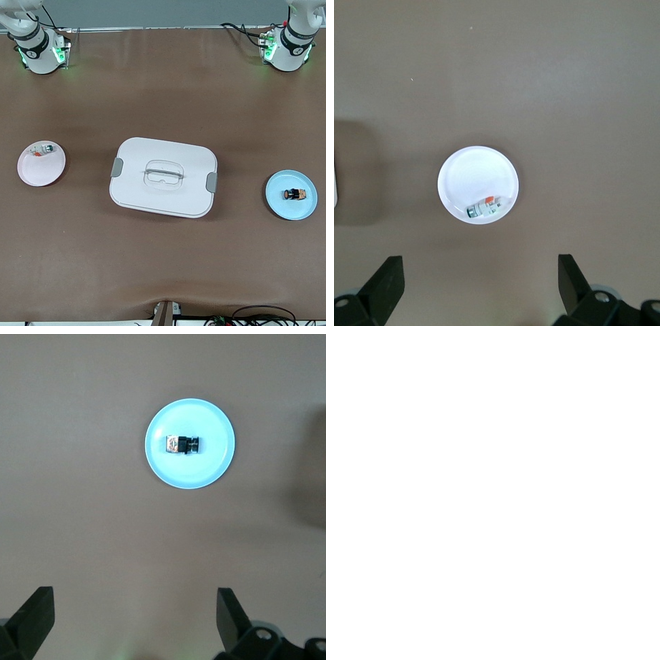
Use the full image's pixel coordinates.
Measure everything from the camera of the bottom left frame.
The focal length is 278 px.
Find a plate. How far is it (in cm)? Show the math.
Location: (191, 473)
Opposite edges: (190, 398), (190, 489)
Span in the image = 489 − 398 = 91 px
True span ≈ 18.7 cm
Distance = focal length × true span / span in the image = 278 × 18.7 / 91 = 57.1 cm
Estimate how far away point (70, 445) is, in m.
0.625
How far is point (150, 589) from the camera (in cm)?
66.2
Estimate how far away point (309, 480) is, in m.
0.581
